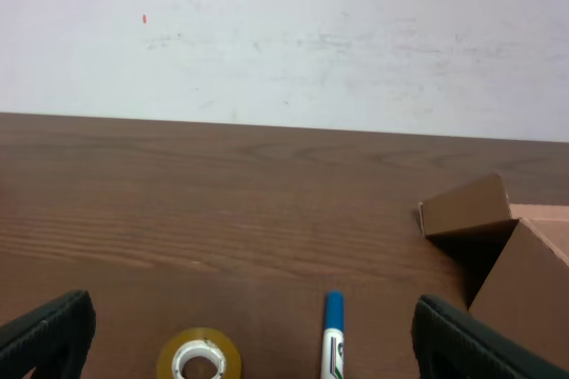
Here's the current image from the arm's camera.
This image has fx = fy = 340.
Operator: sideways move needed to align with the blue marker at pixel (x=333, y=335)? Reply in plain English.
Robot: The lateral offset of the blue marker at pixel (x=333, y=335) from the gripper fingertips is 2.4in to the right.
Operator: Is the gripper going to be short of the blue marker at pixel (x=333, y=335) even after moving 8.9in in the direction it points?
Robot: no
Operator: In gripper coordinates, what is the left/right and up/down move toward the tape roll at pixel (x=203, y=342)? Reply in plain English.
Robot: In the gripper frame, pointing the fingers straight at the tape roll at pixel (x=203, y=342) calls for a shift of 1.3in to the left and 5.1in down.
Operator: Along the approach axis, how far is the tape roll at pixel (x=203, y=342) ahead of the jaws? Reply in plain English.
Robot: Depth-wise, along the approach, the tape roll at pixel (x=203, y=342) lies in front of the fingers by 3.8in.
